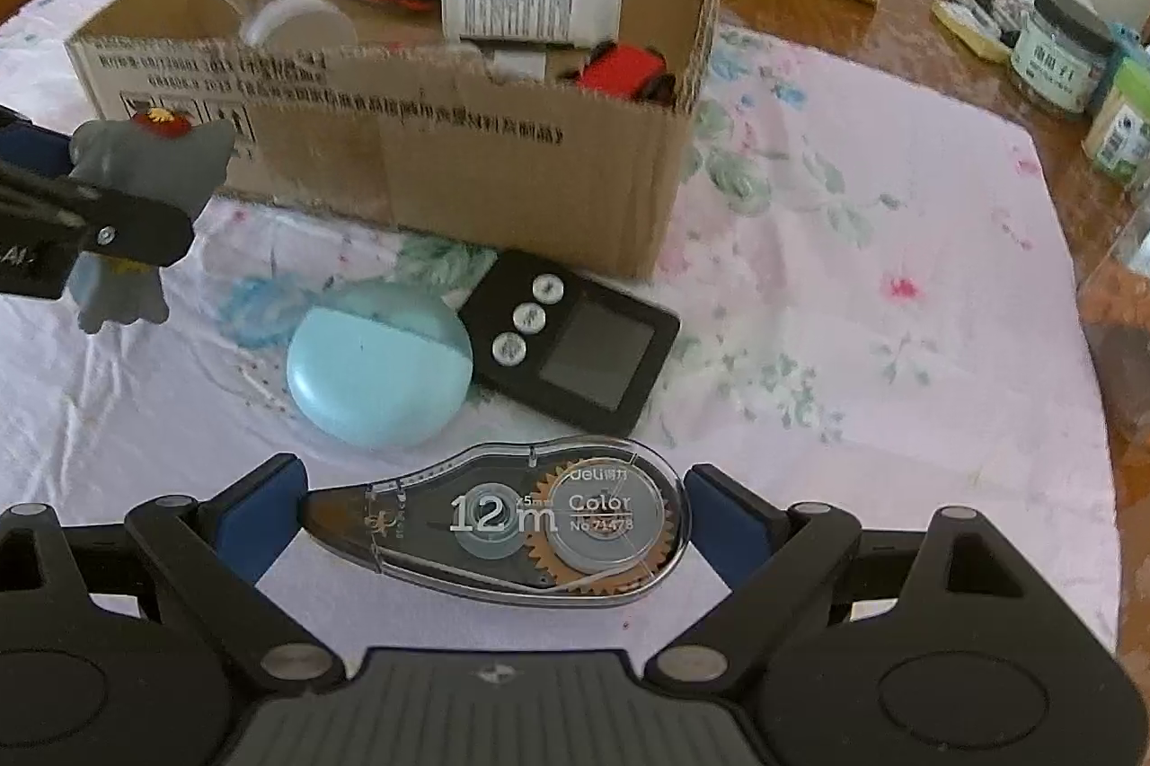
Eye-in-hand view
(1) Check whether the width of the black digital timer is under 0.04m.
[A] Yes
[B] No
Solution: [B]
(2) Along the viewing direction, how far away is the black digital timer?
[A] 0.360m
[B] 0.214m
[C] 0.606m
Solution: [B]
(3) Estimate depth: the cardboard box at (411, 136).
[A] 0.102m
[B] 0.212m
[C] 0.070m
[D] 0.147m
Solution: [B]
